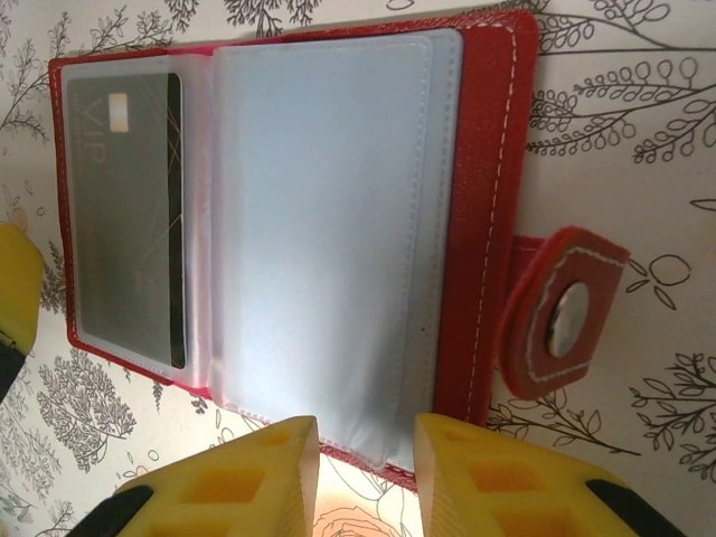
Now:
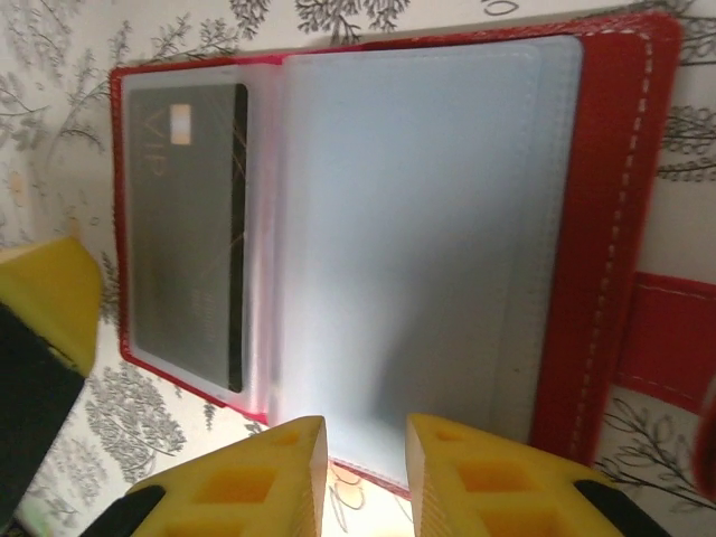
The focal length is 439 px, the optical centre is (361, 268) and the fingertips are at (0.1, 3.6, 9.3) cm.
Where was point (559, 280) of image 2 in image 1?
[452, 245]
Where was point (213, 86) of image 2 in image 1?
[147, 76]
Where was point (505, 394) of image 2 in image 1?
[413, 352]
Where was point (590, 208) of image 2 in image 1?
[474, 180]
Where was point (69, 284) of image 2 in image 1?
[10, 265]
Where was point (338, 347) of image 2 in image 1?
[272, 320]
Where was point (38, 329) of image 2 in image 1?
out of view
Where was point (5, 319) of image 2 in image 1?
out of view
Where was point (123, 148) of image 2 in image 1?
[65, 137]
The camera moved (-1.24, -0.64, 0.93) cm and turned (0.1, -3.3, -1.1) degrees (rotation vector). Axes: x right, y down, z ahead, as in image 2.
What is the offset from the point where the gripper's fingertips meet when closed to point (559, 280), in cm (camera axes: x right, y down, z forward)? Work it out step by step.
Match in image 1: (452, 245)
Lens distortion: small
With the camera's turn undone = (452, 245) rotated by (-0.1, 3.3, 1.1) degrees = (479, 247)
Disparity in x = 479 - 559 = -80 px
Pixels from centre = 479 - 361 = 118 px
Depth = (focal length * move right - pixels from centre * move ahead) / disparity = (439 * (-1.24) - 118 * 0.93) / (-80) = (-544.36 - 109.74) / (-80) = -654.1 / (-80) = 8.2 cm
Right of the camera = (x - centre x) * depth / focal length = (559 - 361) * 8.2 / 439 = 3.7 cm
Down from the camera = (y - centre y) * depth / focal length = (280 - 268) * 8.2 / 439 = 0.2 cm
From the fingertips = (right, down, depth) - fingertips = (3.7, 0.2, 8.2) - (0.1, 3.6, 9.3) = (3.6, -3.4, -1.1) cm
If I closed now, would that point be between the fingertips? no
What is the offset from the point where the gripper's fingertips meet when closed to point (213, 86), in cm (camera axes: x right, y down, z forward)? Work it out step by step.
Match in image 1: (147, 76)
Lens distortion: small
With the camera's turn undone = (147, 76) rotated by (-0.1, 3.3, 1.1) degrees = (181, 78)
Disparity in x = 181 - 213 = -32 px
Pixels from centre = 181 - 361 = -180 px
Depth = (focal length * move right - pixels from centre * move ahead) / disparity = (439 * (-1.24) - (-180) * 0.93) / (-32) = (-544.36 - (-167.4)) / (-32) = -376.96 / (-32) = 11.8 cm
Right of the camera = (x - centre x) * depth / focal length = (213 - 361) * 11.8 / 439 = -4.0 cm
Down from the camera = (y - centre y) * depth / focal length = (86 - 268) * 11.8 / 439 = -4.9 cm
From the fingertips = (right, down, depth) - fingertips = (-4.0, -4.9, 11.8) - (0.1, 3.6, 9.3) = (-4.1, -8.5, 2.5) cm
If I closed now, would that point be between the fingertips? no
